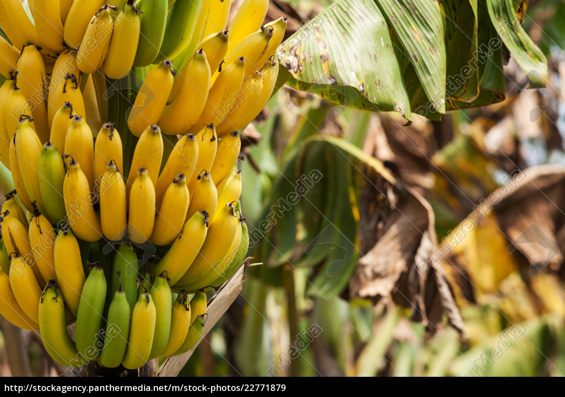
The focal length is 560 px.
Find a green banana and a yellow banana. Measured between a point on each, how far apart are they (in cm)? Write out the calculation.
Green banana: at (91, 314), depth ~ 71.5 cm
Yellow banana: at (29, 159), depth ~ 72.0 cm
Gap across the image ~ 21.5 cm
Depth gap = 72.0 - 71.5 = 0.5 cm
Total distance = sqrt(gap across the image**2 + depth gap**2) = sqrt(21.5**2 + 0.5**2) = 21.5 cm
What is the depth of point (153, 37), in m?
0.740
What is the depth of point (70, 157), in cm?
71.0
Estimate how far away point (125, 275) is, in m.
0.739
